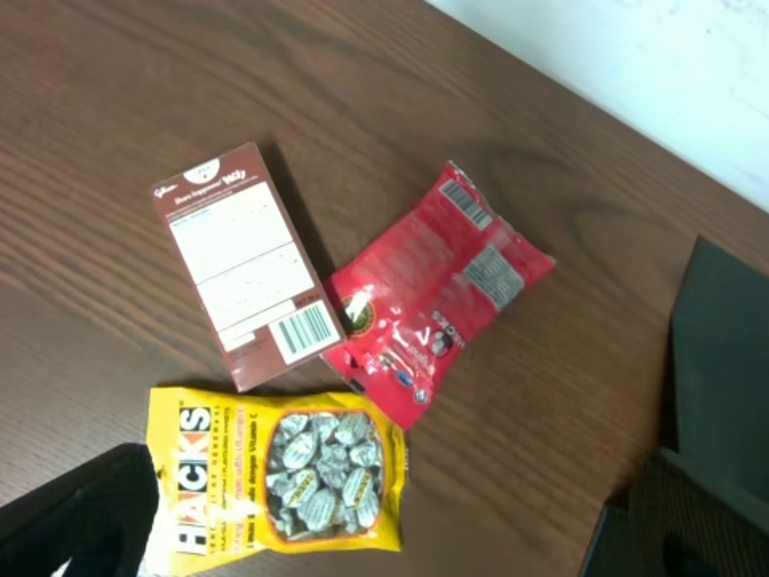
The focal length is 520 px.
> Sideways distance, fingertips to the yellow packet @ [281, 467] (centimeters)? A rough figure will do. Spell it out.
left: seven centimetres
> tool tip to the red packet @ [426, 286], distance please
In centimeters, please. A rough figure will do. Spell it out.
twenty-seven centimetres
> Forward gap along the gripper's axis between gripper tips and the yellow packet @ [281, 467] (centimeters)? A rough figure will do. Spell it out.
eighteen centimetres
